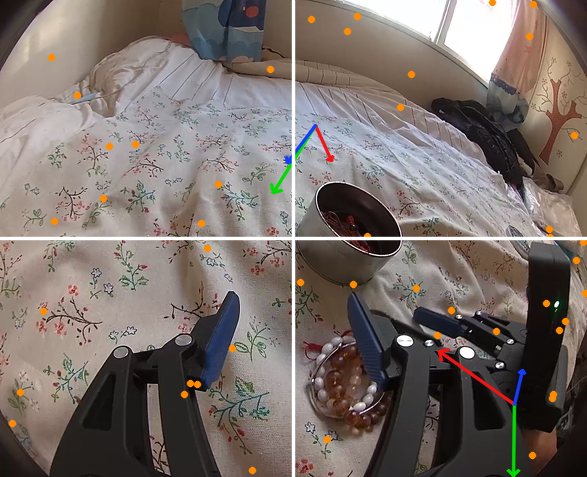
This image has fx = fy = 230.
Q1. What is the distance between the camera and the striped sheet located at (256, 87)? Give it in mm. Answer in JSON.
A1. {"estimate_mm": 578}

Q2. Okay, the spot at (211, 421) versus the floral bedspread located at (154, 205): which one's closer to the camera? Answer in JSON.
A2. {"estimate": "spot at (211, 421)"}

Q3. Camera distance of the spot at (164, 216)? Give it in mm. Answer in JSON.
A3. {"estimate_mm": 223}

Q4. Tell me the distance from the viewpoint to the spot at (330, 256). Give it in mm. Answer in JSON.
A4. {"estimate_mm": 192}

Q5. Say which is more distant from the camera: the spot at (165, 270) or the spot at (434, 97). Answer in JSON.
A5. {"estimate": "spot at (434, 97)"}

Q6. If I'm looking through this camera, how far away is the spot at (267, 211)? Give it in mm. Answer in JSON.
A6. {"estimate_mm": 237}

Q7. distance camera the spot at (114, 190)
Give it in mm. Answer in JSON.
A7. {"estimate_mm": 189}

